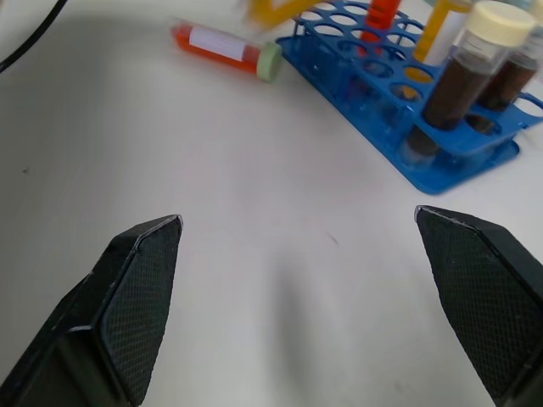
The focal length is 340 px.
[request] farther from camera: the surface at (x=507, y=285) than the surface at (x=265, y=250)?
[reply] No.
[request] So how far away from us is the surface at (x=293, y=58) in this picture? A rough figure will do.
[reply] Roughly 344 mm.
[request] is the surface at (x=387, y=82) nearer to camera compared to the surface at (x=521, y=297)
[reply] No.
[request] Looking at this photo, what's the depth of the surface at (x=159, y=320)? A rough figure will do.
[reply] Roughly 80 mm.
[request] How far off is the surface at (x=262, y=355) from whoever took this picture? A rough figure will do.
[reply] Roughly 166 mm.
